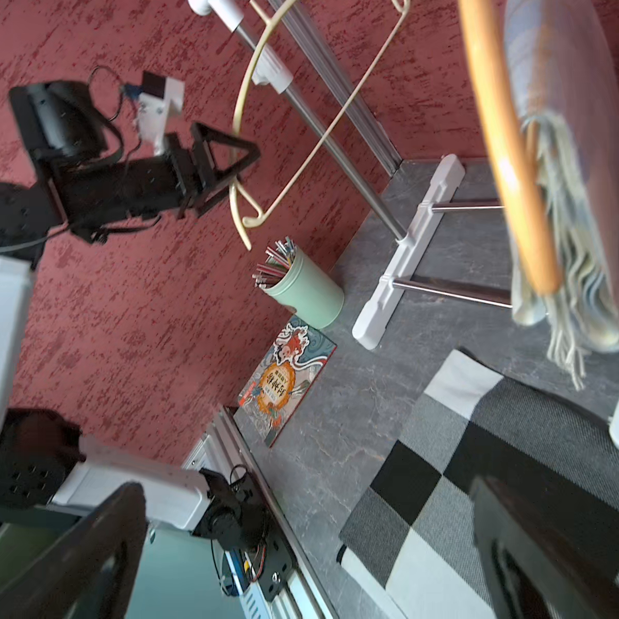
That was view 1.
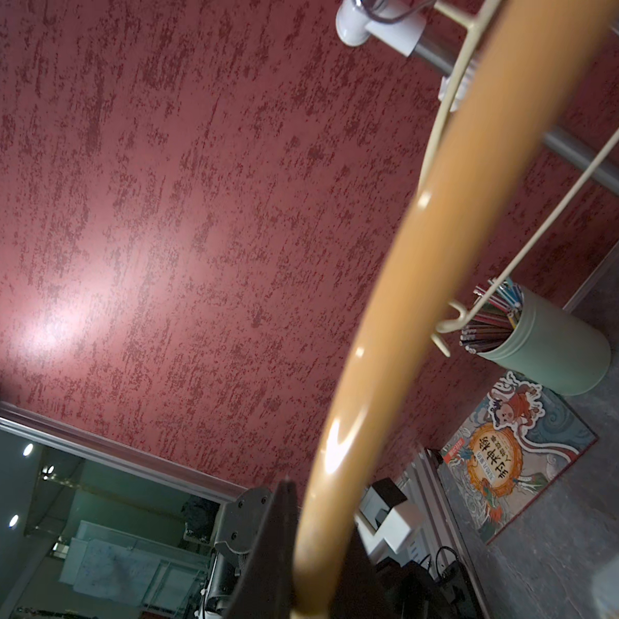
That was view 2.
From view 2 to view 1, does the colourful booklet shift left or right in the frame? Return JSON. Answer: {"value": "left"}
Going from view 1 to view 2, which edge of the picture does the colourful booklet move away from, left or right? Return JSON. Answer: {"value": "left"}
